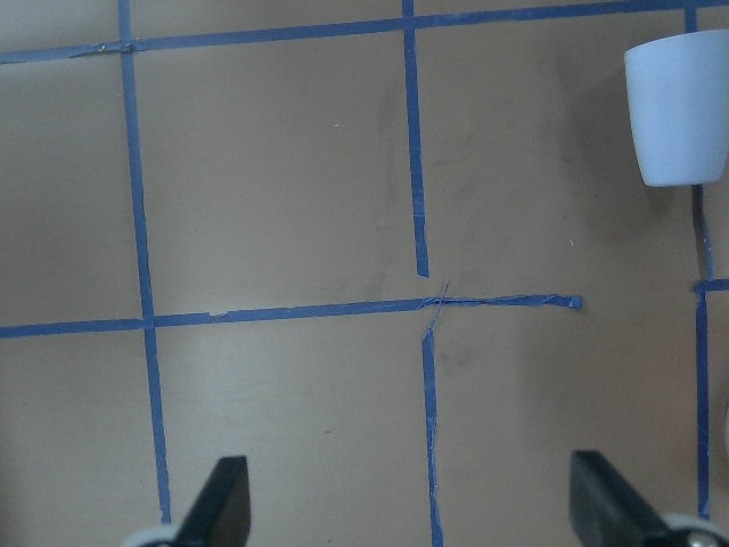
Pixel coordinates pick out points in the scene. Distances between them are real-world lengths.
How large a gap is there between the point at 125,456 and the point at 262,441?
12.7 cm

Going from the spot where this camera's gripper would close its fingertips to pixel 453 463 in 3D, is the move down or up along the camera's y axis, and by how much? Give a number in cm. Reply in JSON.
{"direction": "down", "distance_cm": 11.2}

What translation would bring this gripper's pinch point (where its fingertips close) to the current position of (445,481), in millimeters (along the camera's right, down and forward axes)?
(59, 129, 316)

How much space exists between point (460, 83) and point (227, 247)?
0.245 meters

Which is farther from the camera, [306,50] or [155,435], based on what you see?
[155,435]

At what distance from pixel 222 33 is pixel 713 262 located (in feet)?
1.523

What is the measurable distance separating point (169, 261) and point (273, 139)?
14.1 centimetres

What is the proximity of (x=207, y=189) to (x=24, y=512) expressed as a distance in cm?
34.9

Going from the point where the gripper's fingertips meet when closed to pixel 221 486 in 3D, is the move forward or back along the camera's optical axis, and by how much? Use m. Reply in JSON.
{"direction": "back", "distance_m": 0.032}

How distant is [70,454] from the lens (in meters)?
0.485

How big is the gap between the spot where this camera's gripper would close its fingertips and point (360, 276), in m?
0.309

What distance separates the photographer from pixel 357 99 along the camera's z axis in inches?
17.79

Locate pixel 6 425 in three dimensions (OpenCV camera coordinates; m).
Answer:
(-0.332, 0.140, 0.484)

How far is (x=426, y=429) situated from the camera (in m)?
0.473

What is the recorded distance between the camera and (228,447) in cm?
48.1

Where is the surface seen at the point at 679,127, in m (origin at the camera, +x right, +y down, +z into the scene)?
(0.231, -0.108, 0.391)

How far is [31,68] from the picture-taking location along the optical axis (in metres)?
0.455

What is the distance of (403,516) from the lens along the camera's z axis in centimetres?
48.0

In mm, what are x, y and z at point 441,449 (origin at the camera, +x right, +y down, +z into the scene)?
(67, 157, 474)

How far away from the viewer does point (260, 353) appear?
0.472 m

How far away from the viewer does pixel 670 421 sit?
0.466 metres

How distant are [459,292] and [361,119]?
0.172 m

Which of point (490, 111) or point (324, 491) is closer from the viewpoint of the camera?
point (490, 111)

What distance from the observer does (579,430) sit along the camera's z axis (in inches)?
18.48
